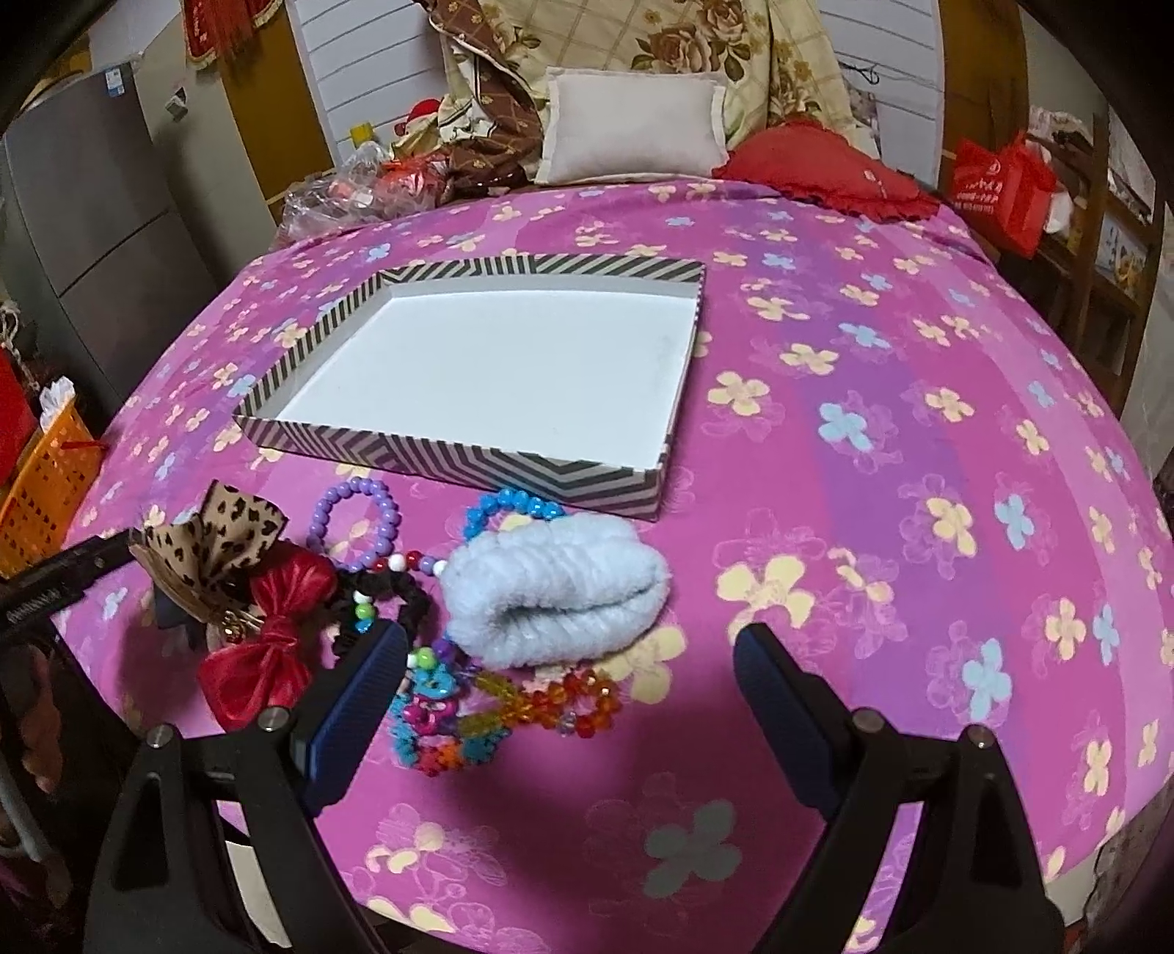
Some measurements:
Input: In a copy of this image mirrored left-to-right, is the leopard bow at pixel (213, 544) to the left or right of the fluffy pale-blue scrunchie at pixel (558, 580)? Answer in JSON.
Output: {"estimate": "right"}
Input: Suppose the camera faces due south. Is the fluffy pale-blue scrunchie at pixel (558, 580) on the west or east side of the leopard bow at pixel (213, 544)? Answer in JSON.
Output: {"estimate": "west"}
